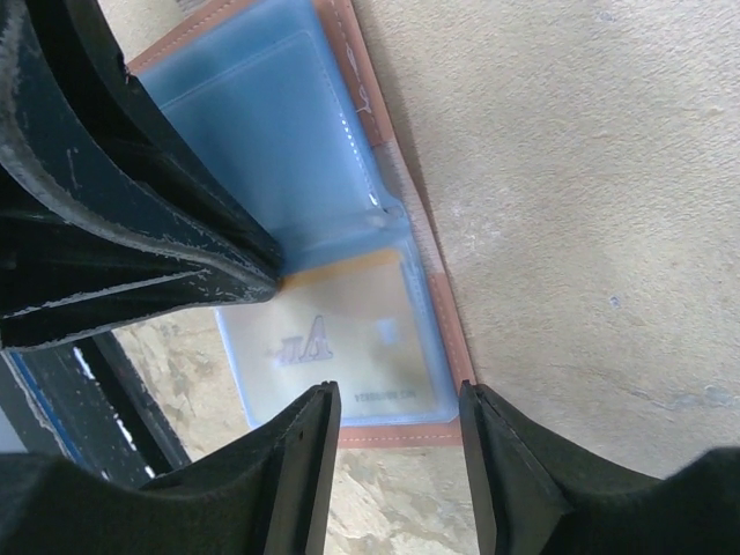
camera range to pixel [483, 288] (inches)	6.0
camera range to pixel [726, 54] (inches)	4.2
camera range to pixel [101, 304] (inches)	6.0
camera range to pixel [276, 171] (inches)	6.5
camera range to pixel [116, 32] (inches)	7.9
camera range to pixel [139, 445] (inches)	11.3
